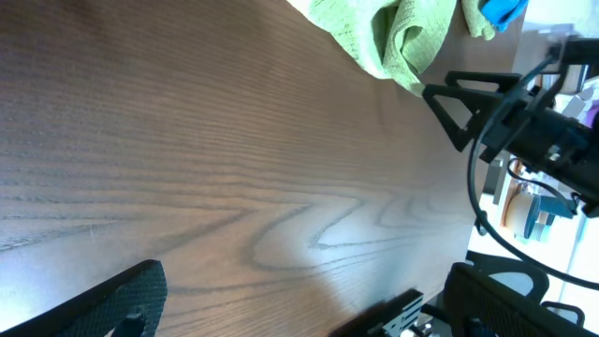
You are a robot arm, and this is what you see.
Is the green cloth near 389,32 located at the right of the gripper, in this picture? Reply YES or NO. YES
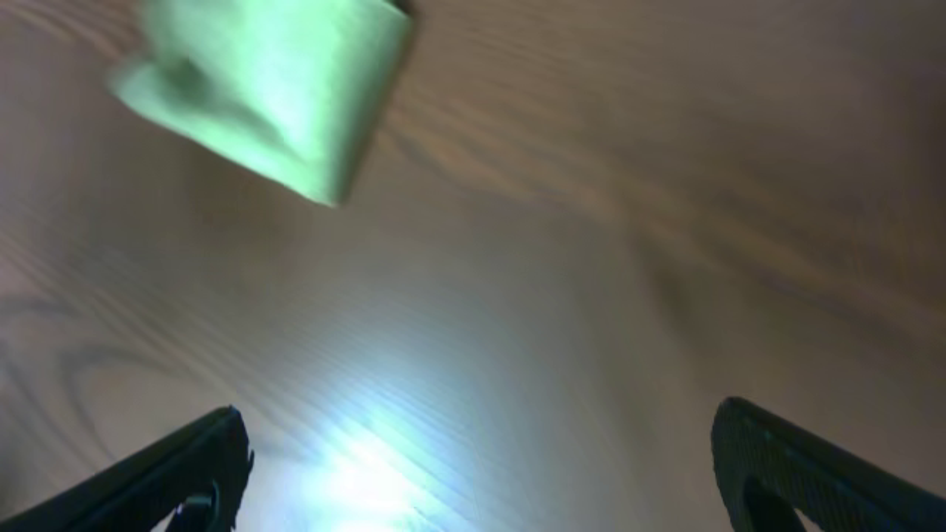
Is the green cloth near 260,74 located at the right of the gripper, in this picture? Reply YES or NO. NO
